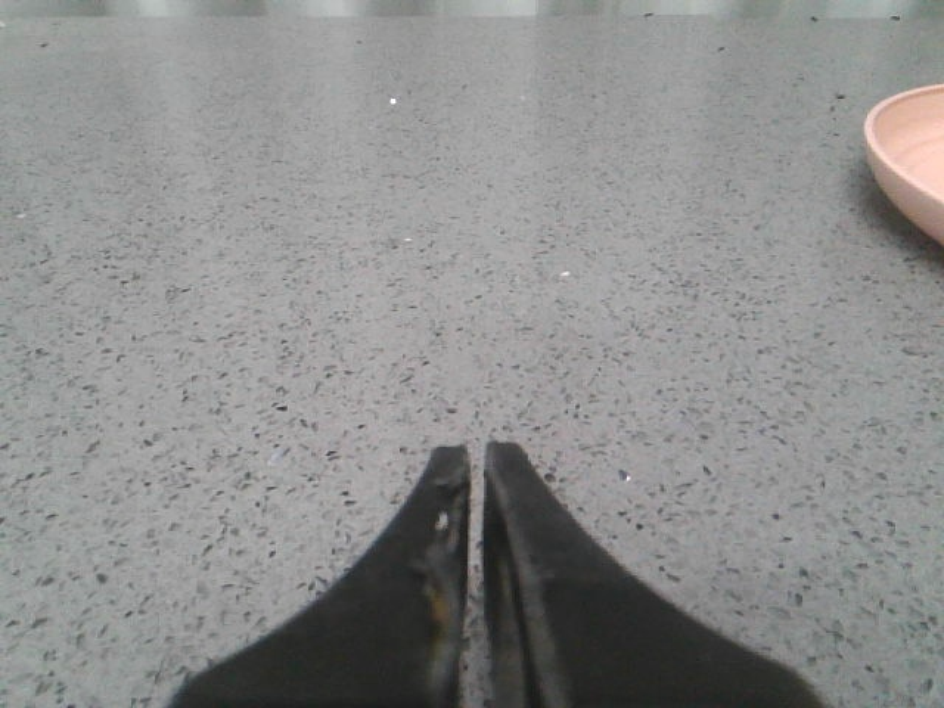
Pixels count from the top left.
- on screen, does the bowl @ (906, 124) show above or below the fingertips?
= above
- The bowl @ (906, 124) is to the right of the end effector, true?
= yes
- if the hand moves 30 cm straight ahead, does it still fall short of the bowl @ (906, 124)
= no
